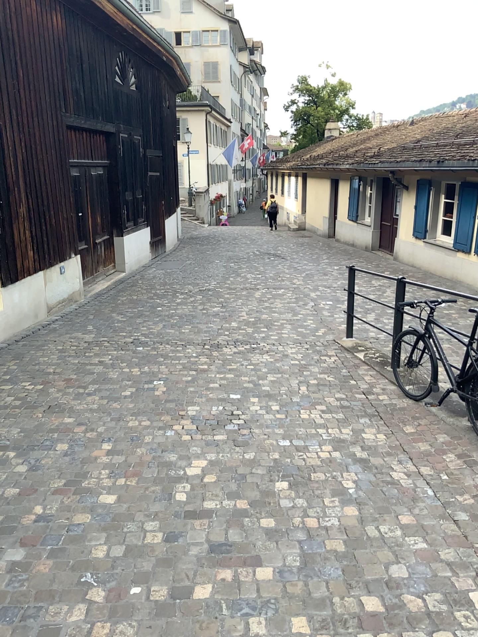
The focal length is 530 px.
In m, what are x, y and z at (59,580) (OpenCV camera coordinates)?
(-0.81, 1.22, 2.41)

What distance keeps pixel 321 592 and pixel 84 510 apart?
1.40m

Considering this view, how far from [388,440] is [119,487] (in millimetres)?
1939

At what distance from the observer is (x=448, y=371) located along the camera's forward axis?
464cm

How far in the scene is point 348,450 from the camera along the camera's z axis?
12.2ft

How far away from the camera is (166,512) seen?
117 inches

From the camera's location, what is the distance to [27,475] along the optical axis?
3.38 metres

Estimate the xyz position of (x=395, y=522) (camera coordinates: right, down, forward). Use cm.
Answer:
(85, 113, 285)

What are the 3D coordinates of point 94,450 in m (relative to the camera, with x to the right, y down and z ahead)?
(-1.01, 0.97, 3.72)

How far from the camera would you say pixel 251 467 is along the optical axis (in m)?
3.48

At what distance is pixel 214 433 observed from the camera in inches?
158

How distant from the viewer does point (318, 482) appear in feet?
10.8

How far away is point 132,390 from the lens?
491cm

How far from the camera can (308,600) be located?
2277mm

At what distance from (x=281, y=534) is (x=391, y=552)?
546mm

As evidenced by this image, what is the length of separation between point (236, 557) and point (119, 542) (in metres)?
0.61
